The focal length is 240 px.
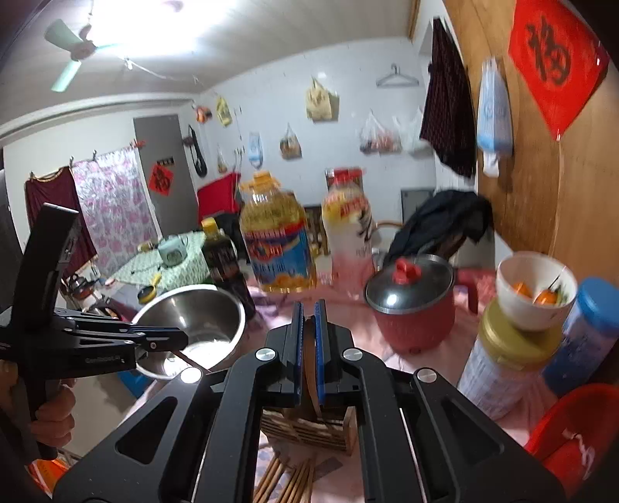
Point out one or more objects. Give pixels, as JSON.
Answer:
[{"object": "chopstick", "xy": [193, 363]}]

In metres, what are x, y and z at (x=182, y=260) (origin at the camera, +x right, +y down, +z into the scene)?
(-0.975, 0.098, 1.640)

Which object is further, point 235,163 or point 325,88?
point 235,163

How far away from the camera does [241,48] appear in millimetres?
1537

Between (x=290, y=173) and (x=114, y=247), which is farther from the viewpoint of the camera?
(x=290, y=173)

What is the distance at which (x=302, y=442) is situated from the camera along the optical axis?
25.5 centimetres

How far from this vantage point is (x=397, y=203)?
2387 millimetres

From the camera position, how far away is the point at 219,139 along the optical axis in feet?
8.67

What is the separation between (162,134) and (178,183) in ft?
2.33

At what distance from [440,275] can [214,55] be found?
7.851 feet

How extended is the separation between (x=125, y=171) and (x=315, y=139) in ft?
6.87

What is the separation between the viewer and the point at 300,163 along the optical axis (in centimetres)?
250.3

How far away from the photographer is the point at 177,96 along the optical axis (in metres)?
2.13

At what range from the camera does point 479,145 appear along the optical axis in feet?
2.12

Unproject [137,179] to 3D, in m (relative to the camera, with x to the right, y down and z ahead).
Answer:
(-1.912, -0.756, 2.047)

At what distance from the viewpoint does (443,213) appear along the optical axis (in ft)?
2.70

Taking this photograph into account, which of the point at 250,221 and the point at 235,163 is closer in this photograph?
the point at 250,221

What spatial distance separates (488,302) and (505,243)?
16.67 inches
